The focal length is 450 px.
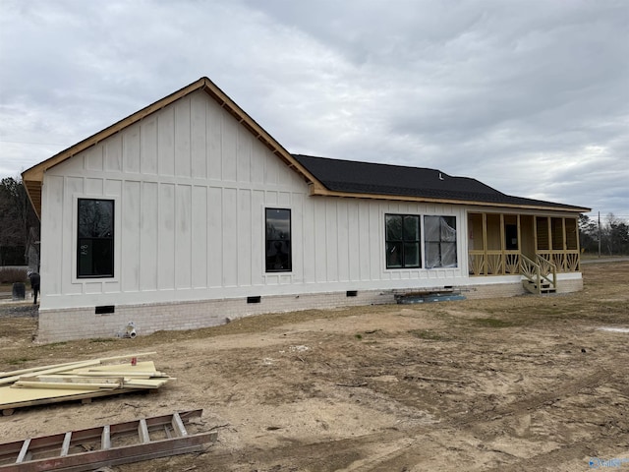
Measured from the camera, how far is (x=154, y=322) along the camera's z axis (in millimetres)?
11312

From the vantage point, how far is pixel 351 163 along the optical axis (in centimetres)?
2106

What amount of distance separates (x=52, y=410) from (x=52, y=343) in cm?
552

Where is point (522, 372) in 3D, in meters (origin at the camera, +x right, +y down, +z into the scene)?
(3.12, 2.04, 6.71)

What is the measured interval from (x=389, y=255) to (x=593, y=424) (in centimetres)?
1071

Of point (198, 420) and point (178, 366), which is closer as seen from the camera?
point (198, 420)

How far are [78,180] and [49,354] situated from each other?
13.4 feet

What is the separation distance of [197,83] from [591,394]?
35.6ft

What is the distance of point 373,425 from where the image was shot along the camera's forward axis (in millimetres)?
4785

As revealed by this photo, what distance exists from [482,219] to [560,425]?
53.0ft

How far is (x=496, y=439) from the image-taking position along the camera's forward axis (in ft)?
14.4

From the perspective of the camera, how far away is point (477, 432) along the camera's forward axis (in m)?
4.57

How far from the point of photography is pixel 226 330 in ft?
36.4

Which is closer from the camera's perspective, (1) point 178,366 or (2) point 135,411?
(2) point 135,411

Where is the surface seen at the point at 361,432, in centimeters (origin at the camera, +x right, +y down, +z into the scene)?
(48, 202, 460)

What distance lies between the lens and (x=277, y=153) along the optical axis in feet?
43.3

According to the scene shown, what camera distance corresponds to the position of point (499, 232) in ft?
67.3

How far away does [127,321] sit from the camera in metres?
11.0

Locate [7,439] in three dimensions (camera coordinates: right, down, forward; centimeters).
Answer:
(-305, 202, 443)

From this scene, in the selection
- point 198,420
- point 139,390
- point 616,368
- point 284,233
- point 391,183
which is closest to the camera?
point 198,420

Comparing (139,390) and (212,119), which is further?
(212,119)

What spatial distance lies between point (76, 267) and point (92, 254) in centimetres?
48

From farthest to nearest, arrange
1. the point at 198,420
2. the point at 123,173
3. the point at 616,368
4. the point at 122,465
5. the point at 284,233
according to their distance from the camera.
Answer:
the point at 284,233 > the point at 123,173 > the point at 616,368 > the point at 198,420 > the point at 122,465
